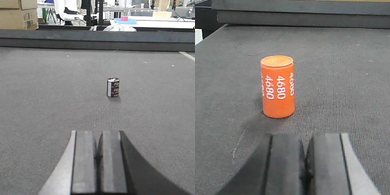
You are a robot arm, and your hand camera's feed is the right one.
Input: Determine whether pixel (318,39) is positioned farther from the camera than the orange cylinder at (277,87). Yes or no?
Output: yes
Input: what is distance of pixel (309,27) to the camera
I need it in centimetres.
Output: about 96 centimetres
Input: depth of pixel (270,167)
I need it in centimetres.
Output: about 10 centimetres
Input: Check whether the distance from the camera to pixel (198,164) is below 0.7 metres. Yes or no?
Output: yes
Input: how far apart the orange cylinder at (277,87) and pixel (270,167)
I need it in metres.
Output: about 0.35 metres
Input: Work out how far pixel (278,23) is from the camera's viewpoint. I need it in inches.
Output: about 38 inches
